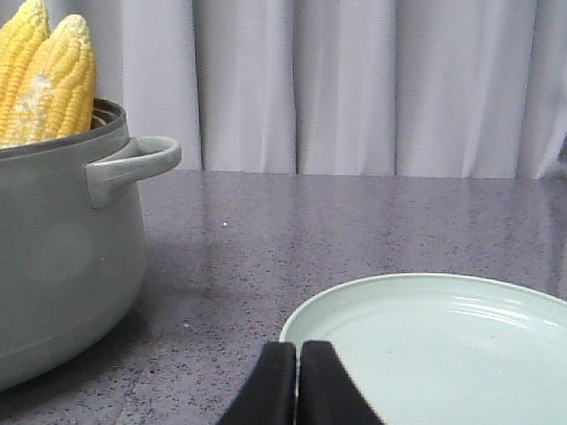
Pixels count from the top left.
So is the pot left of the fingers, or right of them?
Left, as far as I can tell.
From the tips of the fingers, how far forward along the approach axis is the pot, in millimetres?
172mm or so.
